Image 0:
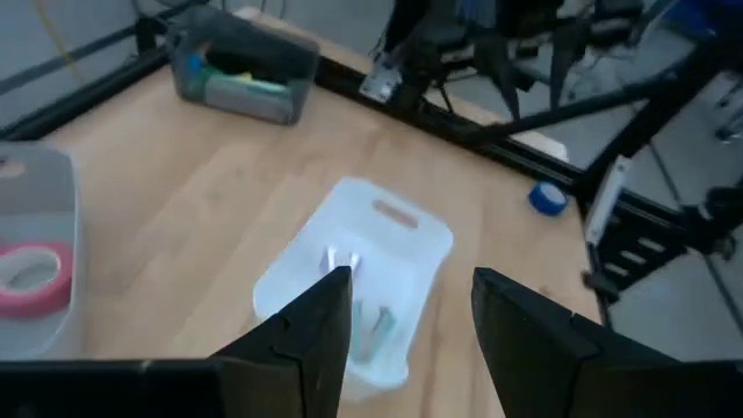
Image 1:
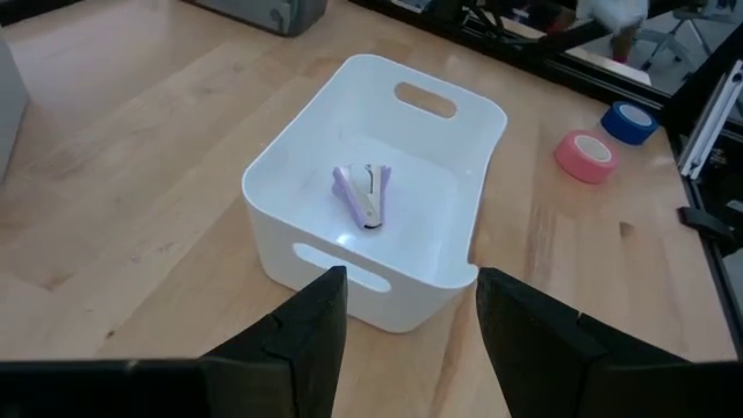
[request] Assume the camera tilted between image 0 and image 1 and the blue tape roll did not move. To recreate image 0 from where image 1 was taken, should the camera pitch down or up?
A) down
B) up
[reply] B
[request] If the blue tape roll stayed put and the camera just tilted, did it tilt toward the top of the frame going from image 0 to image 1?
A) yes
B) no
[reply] B
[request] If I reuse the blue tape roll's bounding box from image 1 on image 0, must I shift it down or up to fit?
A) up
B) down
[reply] B
